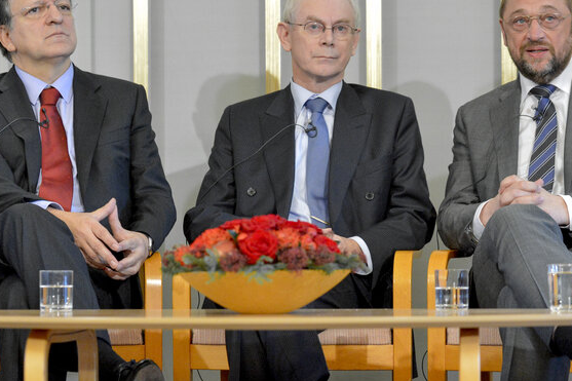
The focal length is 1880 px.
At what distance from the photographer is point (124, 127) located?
592 cm

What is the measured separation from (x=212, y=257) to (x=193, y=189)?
3.35 metres

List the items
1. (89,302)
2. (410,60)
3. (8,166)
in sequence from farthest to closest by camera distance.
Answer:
(410,60)
(8,166)
(89,302)

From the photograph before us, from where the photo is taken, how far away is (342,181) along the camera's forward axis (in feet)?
18.9

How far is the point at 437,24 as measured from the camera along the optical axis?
6.77 metres

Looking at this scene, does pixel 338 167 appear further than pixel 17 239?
Yes

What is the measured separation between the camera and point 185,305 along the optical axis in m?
5.18

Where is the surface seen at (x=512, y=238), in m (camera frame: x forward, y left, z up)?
(4.43, -0.53, -0.11)

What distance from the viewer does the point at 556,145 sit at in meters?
5.56

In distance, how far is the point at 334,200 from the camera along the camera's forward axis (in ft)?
18.8

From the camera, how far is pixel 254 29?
22.6 ft

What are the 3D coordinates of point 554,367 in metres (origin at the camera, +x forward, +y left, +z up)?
(4.22, -0.60, -0.40)

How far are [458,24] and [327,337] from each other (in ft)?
7.10

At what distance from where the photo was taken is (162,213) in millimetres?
5612

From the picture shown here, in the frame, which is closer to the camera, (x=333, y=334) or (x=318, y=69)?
(x=333, y=334)

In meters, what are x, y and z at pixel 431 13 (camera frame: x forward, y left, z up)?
(6.78, -0.53, 0.64)

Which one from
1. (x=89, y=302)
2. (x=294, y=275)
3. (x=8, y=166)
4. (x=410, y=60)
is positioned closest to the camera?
(x=294, y=275)

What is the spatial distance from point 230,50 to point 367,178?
1281mm

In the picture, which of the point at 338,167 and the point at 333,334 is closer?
the point at 333,334

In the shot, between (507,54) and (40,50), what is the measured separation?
5.55 ft

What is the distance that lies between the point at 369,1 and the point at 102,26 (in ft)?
3.31

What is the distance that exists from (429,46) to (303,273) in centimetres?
333

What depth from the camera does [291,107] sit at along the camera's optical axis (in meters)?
6.16
